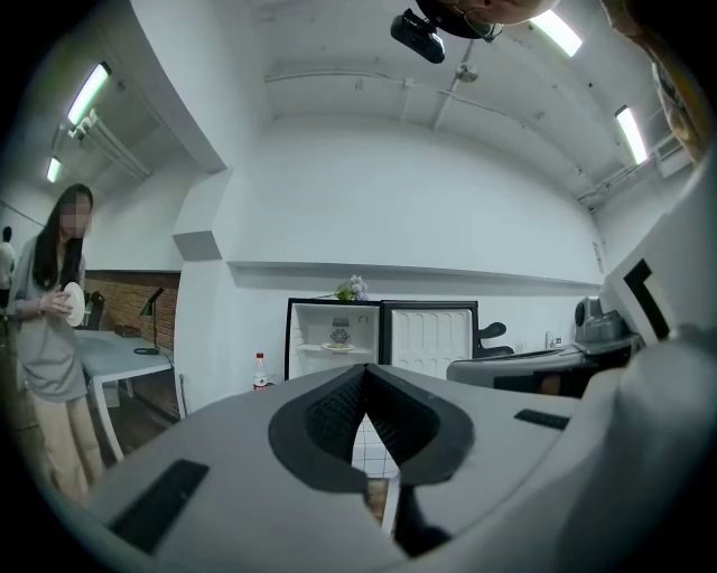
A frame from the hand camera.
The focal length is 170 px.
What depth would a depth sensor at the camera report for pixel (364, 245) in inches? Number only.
38.5

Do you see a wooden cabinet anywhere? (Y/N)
N

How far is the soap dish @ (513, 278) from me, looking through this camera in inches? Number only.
no soap dish in this image

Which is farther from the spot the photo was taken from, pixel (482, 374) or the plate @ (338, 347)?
plate @ (338, 347)

